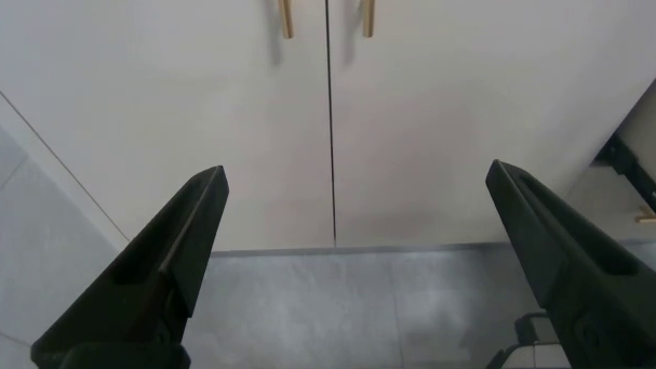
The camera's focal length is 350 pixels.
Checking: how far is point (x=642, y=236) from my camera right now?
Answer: About 69.5 cm.
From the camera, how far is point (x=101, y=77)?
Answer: About 39.4 cm.
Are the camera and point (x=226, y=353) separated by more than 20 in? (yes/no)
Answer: Yes.
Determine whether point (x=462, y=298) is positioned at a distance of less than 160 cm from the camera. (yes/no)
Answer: Yes.
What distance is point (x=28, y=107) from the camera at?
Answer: About 42.1 cm.
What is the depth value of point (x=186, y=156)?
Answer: About 48.6 cm.
